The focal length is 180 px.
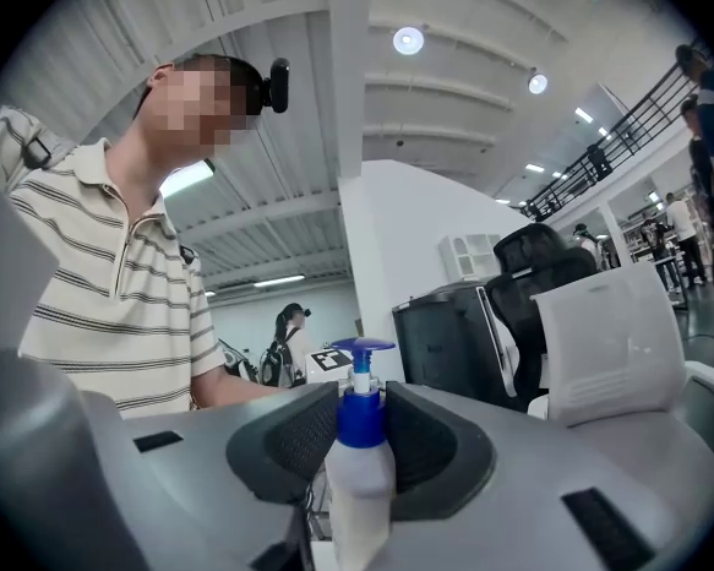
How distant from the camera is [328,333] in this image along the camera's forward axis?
165.45 inches

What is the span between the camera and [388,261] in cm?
228.8

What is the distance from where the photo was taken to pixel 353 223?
1.526 m

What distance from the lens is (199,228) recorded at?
2012 mm

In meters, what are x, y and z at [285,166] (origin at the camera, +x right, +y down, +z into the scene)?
(-0.704, -1.183, 1.604)

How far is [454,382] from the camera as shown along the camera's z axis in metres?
0.866

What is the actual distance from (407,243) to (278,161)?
1.764 m

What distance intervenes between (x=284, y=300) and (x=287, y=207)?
2.676m

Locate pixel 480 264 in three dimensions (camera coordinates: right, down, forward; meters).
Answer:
(1.607, -0.290, 2.140)

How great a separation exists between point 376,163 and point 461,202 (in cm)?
149.3

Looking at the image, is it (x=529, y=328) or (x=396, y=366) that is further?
(x=396, y=366)

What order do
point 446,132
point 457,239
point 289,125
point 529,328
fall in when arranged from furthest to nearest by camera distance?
1. point 446,132
2. point 457,239
3. point 289,125
4. point 529,328

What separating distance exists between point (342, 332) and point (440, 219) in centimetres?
310.8

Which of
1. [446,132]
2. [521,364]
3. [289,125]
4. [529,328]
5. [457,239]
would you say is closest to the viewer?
[529,328]

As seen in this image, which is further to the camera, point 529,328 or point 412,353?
point 412,353

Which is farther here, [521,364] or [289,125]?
[289,125]

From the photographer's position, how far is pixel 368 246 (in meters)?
1.486

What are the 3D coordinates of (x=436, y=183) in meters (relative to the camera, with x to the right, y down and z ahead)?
(1.280, -1.672, 2.666)

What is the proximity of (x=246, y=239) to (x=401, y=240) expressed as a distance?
91.70 inches

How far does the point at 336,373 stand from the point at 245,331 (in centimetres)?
467.7

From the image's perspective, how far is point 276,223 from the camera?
97.00 inches

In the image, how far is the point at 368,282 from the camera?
1429 millimetres

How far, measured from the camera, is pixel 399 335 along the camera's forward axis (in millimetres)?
1333
